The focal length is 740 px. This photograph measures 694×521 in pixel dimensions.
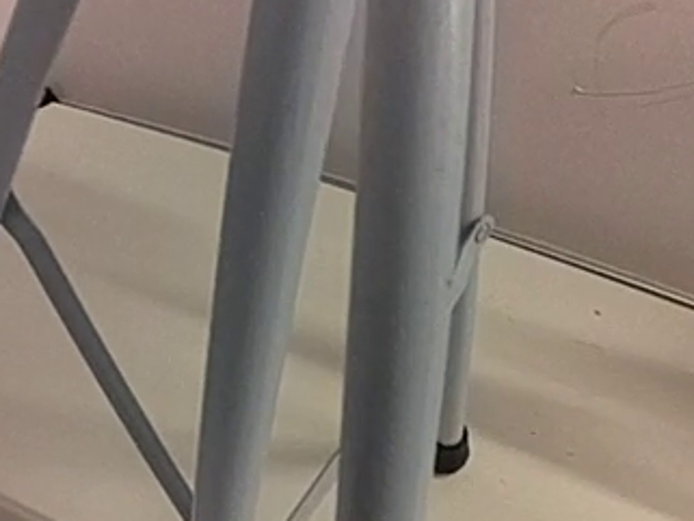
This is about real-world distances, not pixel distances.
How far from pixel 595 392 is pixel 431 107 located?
13.91 inches

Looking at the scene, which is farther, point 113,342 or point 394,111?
point 113,342

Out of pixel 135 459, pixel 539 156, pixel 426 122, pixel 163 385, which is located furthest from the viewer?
pixel 539 156

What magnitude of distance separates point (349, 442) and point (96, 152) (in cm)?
47.8

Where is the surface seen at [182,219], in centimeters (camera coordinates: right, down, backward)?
(-10.6, -2.7, -46.9)

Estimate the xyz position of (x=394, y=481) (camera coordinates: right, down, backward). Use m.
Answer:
(0.007, 0.030, -0.096)

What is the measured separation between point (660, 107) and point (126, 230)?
15.11 inches

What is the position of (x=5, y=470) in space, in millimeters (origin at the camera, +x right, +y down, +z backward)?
(-144, 87, -278)

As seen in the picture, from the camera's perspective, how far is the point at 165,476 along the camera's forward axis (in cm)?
26.9

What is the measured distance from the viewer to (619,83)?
1.651ft

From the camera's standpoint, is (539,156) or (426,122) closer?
(426,122)

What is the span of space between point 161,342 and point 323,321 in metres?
0.092

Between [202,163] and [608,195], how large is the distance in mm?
309

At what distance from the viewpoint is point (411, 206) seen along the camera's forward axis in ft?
0.293

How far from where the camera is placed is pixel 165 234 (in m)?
0.450

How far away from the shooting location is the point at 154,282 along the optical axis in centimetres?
40.9

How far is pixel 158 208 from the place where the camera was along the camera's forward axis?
1.561 feet

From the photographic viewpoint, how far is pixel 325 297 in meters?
0.429

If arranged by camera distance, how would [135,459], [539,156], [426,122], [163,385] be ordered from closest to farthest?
1. [426,122]
2. [135,459]
3. [163,385]
4. [539,156]

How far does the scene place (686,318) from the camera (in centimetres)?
49.0

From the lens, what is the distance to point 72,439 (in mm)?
301

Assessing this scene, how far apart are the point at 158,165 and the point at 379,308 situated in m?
0.462

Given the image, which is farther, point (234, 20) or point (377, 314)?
point (234, 20)
